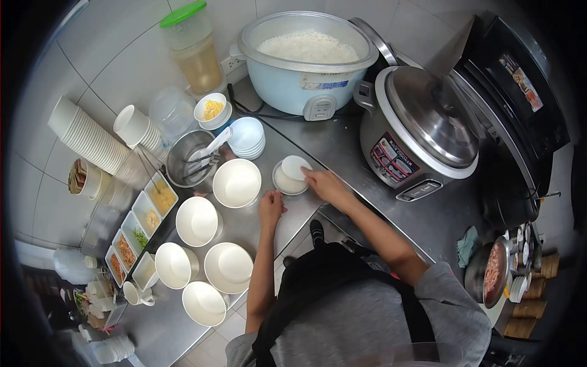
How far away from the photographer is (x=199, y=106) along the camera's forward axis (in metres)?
0.48

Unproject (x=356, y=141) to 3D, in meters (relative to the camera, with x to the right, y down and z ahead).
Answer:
(0.200, -0.160, 0.627)

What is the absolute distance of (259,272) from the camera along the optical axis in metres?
0.38

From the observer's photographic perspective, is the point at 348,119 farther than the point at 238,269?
Yes

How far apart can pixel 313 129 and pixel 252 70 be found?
303 millimetres

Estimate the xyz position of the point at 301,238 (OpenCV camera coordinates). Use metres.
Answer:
(0.017, 0.375, 1.324)

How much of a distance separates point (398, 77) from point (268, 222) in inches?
19.41

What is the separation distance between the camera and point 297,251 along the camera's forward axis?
132.6 centimetres

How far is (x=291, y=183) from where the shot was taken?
519 millimetres

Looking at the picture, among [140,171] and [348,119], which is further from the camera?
[348,119]

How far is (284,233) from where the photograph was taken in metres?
0.54

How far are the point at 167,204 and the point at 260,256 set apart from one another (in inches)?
12.90

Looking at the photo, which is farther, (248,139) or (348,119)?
(348,119)

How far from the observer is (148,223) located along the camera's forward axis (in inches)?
17.85

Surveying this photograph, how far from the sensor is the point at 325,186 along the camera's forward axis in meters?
0.42

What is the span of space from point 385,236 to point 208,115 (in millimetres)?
581

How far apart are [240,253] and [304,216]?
0.705 ft

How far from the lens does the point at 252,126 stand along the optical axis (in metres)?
0.51

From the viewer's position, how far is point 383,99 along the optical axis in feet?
1.23

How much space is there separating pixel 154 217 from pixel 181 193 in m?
0.15

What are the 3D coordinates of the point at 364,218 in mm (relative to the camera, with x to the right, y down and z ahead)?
(134, 66, 371)
